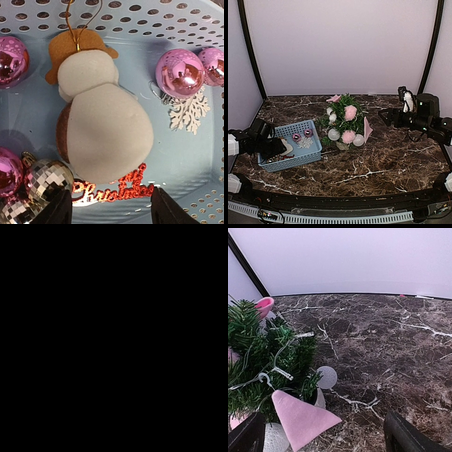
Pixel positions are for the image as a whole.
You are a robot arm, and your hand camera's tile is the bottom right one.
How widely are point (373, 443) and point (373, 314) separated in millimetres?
359

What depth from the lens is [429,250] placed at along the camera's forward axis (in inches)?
14.72

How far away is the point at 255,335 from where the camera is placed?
0.596ft

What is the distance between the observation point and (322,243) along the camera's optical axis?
49.7 centimetres

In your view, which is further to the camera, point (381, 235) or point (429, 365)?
point (381, 235)

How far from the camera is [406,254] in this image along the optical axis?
1.372 ft

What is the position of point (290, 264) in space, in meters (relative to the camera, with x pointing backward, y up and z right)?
(-0.630, 0.331, -0.213)

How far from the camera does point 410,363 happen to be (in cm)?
34.7

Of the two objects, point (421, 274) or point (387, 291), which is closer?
point (421, 274)

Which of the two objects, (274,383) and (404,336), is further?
(404,336)

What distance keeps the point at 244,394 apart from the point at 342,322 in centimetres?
38.7

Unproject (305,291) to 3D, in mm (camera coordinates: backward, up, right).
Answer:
(-733, 234, -163)

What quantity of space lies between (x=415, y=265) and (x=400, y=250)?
0.219 ft

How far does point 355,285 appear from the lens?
0.599 metres

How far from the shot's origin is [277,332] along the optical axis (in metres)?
0.197

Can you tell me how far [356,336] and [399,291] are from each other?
9.76 inches

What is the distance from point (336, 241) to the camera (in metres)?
0.476
